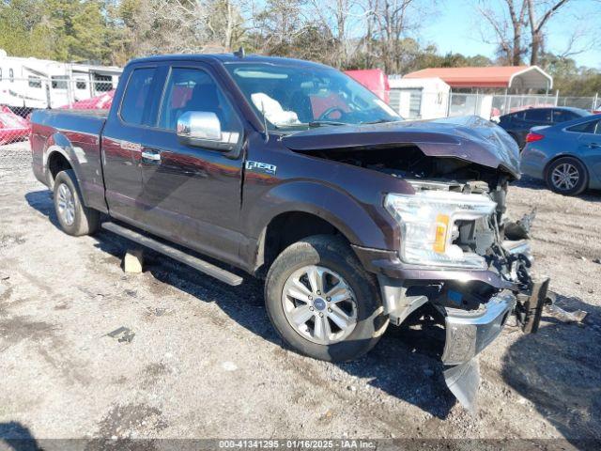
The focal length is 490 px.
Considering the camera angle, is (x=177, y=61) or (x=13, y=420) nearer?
(x=13, y=420)

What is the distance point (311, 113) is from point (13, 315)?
2876 mm

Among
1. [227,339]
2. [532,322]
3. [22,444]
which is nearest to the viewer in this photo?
[22,444]

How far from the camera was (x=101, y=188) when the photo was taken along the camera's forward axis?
4941mm

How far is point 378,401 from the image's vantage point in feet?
9.65

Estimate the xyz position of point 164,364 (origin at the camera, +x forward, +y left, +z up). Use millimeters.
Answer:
(3285, 911, -930)

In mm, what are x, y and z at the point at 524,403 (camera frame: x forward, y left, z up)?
(2936, -1344, -1068)

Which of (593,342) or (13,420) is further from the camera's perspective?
(593,342)

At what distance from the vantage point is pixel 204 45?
30547 mm

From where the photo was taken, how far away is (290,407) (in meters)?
2.88

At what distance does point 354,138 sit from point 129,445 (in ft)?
6.76

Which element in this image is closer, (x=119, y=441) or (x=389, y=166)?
(x=119, y=441)

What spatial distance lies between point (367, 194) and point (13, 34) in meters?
52.9

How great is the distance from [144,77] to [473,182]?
3.12 m

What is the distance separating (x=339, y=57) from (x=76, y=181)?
2658cm

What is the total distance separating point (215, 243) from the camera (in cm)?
374

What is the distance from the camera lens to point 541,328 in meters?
3.82

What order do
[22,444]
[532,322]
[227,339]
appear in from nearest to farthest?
[22,444], [532,322], [227,339]

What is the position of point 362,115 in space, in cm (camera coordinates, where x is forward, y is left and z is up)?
(413, -53, 93)

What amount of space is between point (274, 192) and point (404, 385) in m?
1.49

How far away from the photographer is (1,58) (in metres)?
23.0

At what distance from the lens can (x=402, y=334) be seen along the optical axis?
144 inches

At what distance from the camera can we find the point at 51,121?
5680 mm
